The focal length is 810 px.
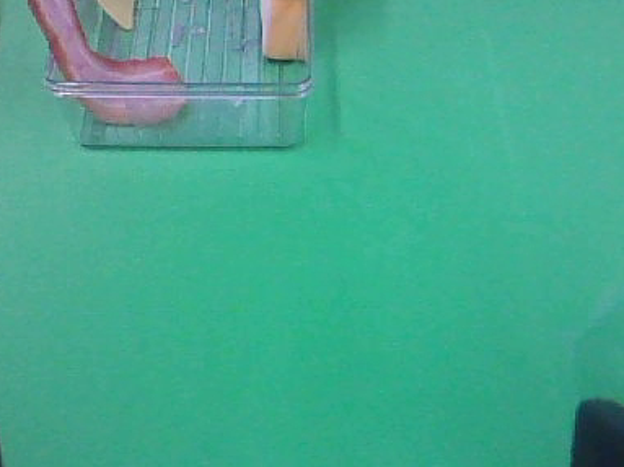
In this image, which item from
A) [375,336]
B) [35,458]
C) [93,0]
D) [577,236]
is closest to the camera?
[35,458]

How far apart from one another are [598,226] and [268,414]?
0.192m

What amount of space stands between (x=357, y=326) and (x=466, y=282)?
59 millimetres

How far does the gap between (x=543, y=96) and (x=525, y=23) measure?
61mm

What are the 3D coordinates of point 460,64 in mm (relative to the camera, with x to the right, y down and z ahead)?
(86, -98, 481)

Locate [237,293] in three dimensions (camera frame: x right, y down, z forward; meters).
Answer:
(-0.036, 0.029, 0.384)

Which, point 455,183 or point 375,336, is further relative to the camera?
point 455,183

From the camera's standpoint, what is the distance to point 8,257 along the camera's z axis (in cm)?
39.1

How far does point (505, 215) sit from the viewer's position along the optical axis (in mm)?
417

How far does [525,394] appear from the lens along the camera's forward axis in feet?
1.177

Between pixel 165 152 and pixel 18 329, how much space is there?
0.404 ft

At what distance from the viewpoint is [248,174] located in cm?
42.7

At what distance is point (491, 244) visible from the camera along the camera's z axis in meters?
0.406

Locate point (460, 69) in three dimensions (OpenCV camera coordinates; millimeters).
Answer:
(85, -95, 478)

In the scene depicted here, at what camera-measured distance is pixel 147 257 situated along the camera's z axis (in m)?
0.394

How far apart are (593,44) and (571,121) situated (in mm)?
66

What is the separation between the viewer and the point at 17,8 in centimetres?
49.6

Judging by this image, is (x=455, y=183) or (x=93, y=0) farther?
(x=93, y=0)

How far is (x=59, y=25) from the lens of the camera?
0.403m

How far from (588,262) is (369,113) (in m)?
0.141

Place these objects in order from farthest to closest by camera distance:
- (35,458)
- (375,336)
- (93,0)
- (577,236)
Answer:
(93,0), (577,236), (375,336), (35,458)

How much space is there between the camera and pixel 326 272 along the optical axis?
0.393m
